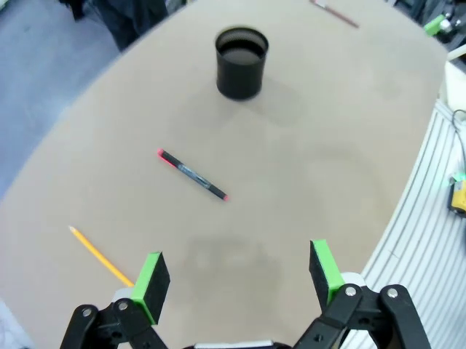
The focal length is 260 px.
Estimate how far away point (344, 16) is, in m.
0.528
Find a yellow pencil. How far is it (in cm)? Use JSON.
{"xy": [80, 236], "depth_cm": 37.8}
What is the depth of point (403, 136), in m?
0.445
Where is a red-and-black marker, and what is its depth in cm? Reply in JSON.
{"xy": [170, 159], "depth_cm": 41.1}
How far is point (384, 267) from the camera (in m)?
0.506
